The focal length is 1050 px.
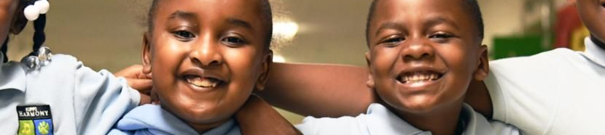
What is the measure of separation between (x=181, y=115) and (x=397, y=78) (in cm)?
36

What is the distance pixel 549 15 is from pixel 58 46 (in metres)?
6.36

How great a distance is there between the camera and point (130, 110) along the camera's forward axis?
5.75 ft

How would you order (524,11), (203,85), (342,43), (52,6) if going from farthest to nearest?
1. (342,43)
2. (524,11)
3. (52,6)
4. (203,85)

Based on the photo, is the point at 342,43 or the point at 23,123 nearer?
the point at 23,123

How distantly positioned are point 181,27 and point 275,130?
0.72ft

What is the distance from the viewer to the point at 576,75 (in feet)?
6.35

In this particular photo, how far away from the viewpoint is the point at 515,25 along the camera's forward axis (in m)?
8.83

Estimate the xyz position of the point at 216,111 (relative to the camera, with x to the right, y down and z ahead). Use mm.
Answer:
(-135, 69, 1629)

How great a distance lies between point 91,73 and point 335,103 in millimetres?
441

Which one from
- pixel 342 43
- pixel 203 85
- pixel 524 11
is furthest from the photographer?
pixel 342 43

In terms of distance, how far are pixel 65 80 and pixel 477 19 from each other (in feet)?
2.30

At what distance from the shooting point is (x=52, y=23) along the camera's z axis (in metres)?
2.15

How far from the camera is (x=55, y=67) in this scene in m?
1.74

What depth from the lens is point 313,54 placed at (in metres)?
13.4

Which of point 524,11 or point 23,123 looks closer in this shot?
point 23,123

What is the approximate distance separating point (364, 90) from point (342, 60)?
1211cm

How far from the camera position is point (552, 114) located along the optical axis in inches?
72.9

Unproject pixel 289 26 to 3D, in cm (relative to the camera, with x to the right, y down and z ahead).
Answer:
(-3, -8, 198)

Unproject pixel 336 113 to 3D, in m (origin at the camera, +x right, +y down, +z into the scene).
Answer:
(0.06, 0.08, 1.90)

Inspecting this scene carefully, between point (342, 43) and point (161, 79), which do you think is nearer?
point (161, 79)

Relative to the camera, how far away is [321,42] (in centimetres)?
1266

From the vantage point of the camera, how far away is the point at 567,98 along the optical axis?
188 cm
